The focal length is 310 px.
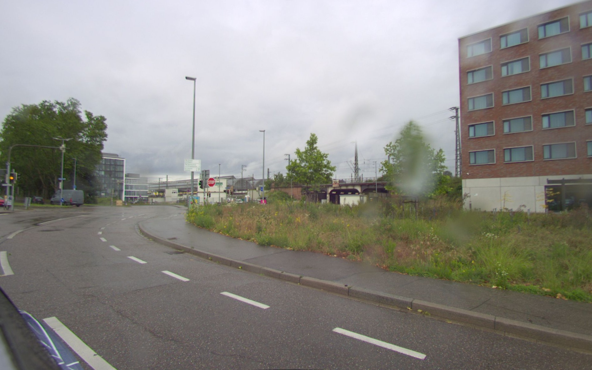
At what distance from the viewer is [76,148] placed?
67.1 m

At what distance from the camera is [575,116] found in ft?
95.3

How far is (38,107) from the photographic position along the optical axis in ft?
194

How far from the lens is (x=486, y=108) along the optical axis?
3373cm

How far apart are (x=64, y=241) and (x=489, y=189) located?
122ft

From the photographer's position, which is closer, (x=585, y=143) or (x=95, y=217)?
(x=95, y=217)

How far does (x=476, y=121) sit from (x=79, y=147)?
7042 centimetres

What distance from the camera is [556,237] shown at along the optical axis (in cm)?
881

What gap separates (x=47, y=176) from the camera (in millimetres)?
77024

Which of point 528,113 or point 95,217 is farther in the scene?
point 528,113

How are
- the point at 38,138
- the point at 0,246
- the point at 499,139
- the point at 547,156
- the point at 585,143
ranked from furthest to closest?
the point at 38,138
the point at 499,139
the point at 547,156
the point at 585,143
the point at 0,246

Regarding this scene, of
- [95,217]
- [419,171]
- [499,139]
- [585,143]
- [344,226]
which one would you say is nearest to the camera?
[344,226]

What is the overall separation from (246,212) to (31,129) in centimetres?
6148

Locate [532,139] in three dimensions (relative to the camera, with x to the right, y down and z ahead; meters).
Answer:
(24.32, -4.40, 31.08)

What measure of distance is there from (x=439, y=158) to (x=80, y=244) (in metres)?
15.5

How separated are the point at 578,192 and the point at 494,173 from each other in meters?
6.86

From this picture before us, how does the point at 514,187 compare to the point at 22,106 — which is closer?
the point at 514,187

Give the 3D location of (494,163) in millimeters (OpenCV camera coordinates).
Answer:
(21811, -2096, 33011)

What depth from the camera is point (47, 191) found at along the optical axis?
69.9 meters

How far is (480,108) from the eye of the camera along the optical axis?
34.1 m

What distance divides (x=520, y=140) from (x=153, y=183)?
66.9 m

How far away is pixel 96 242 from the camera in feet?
30.9

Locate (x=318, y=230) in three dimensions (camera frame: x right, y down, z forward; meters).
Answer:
(0.90, 1.47, 9.97)
